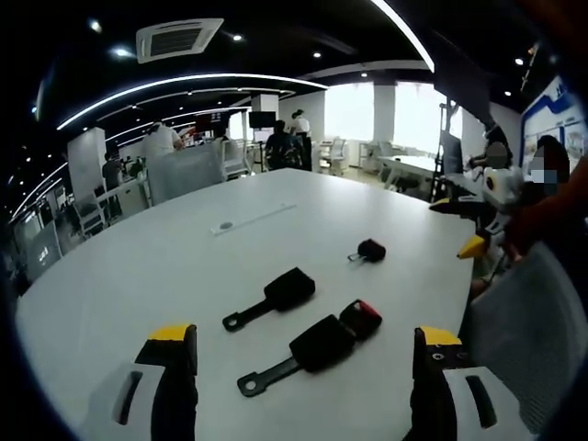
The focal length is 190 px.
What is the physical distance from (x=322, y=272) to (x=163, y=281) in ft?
1.082

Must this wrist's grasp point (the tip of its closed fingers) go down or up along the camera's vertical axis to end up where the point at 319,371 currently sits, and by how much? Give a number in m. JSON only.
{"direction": "down", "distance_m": 0.106}

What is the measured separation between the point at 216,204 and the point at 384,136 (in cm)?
453.4

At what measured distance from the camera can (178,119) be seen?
4.765 meters

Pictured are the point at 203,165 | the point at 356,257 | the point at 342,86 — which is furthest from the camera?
the point at 342,86

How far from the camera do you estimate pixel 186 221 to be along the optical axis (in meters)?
0.564

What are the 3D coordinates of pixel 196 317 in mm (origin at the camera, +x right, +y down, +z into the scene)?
(-171, 131, 258)

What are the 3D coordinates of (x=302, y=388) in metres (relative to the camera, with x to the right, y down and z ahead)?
(-0.001, 0.176, 0.175)

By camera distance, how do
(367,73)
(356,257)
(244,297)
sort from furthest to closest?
(367,73), (356,257), (244,297)

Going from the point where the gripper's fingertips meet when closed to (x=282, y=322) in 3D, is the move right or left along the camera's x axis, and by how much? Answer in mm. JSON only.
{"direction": "left", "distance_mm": 34}

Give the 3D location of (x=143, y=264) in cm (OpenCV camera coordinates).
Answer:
(-40.3, 7.3, 36.7)

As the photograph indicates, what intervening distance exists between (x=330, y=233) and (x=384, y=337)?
290mm

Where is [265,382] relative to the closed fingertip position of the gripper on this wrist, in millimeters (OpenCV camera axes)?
(-48, 113, 61)

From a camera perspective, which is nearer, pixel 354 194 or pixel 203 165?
pixel 354 194

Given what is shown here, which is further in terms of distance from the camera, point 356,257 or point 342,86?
point 342,86

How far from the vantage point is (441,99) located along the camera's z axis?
2.656 meters

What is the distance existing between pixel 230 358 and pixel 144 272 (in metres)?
0.318

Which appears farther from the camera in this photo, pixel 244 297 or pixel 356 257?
pixel 356 257

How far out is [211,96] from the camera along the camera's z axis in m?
4.285

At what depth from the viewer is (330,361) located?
0.670 ft

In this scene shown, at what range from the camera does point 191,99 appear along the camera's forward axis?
405.3 centimetres

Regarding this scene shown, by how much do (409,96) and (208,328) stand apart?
5.049 meters

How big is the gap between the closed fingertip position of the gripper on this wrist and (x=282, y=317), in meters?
0.170

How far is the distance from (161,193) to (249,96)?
620.5 cm

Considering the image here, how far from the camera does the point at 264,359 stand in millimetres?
208

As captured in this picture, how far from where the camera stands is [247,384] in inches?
6.83

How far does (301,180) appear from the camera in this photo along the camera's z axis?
0.916m
